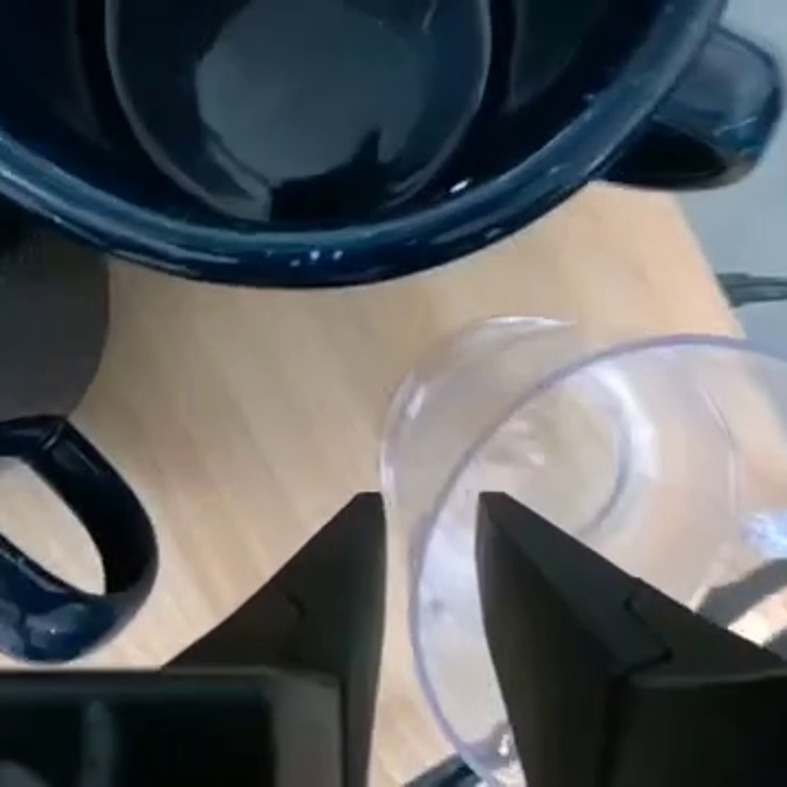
Q: How far is the fingertip position from the navy mug @ (632, 95)? I need it in centimetres. No need to be exact. Format: JSON
A: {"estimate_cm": 6}
Q: Where does the handle @ (696, 151) sit, left or right, with respect to the gripper? Format: JSON
A: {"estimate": "right"}
Q: What is the vertical displacement of the handle @ (696, 151) from the gripper axis in the gripper's frame? I need it in centimetres. No need to be exact. Format: JSON Use signs: + is up.
A: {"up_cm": 5}
